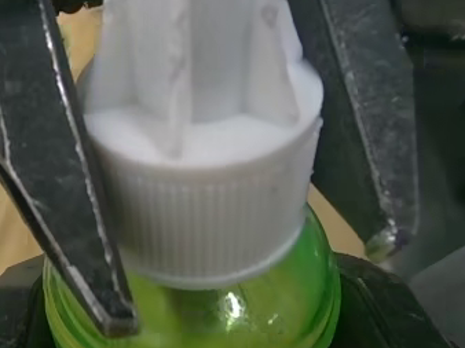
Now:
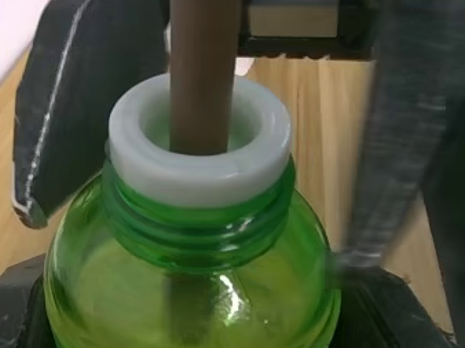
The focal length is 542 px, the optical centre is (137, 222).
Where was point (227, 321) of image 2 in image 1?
moved
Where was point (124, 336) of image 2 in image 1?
moved
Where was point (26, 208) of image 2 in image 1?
moved
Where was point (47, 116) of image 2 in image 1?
moved
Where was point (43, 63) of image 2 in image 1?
moved
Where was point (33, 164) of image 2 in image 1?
moved
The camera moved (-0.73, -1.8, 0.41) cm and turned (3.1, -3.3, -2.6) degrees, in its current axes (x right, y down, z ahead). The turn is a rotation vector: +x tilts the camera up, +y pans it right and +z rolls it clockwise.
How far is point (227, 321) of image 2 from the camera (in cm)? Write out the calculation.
Same point in image 1: it moved, so can't triangulate
Estimated depth ~ 6.6 cm
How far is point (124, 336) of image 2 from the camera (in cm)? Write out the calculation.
Same point in image 1: it moved, so can't triangulate
Estimated depth ~ 6.8 cm
